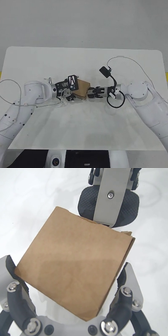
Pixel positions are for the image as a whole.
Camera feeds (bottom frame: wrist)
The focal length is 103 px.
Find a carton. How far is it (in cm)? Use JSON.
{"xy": [74, 269], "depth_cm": 8.2}
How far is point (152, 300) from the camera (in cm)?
13.8
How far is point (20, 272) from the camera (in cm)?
8.7
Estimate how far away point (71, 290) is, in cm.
7.8
